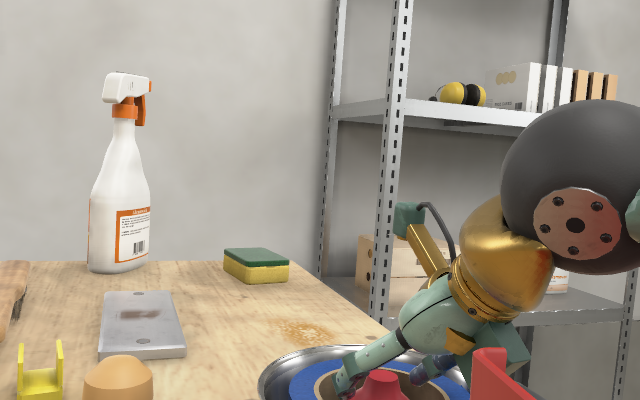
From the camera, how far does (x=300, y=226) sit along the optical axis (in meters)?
1.808

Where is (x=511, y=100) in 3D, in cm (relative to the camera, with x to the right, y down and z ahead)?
(58.1, -30.2, 165.7)

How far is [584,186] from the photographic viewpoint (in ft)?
0.596

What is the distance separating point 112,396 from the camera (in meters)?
0.243

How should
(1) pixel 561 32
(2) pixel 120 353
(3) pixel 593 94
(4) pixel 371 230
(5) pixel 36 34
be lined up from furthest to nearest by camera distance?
(1) pixel 561 32, (4) pixel 371 230, (3) pixel 593 94, (5) pixel 36 34, (2) pixel 120 353

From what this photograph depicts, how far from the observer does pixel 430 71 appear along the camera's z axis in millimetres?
1909

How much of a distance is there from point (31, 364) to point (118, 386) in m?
0.233

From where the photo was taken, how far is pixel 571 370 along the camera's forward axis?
7.431ft

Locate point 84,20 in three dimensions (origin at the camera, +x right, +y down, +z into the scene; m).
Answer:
(-0.658, -0.501, 1.527)

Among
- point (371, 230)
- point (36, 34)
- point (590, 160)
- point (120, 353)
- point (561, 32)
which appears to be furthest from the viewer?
point (561, 32)

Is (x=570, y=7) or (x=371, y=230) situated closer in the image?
(x=371, y=230)

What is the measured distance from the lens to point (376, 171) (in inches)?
74.02

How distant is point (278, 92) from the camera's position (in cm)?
173.5

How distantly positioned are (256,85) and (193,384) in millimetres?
1392

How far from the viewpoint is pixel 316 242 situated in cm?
183.3

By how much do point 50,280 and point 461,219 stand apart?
1592mm

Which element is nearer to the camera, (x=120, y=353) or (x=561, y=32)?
(x=120, y=353)

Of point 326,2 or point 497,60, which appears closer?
point 326,2

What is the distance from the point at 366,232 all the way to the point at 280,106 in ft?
1.716

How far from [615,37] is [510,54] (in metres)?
0.510

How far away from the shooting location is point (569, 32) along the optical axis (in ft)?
6.867

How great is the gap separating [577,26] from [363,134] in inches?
38.88

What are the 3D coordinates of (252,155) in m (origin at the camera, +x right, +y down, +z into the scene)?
(-0.213, -0.141, 1.728)
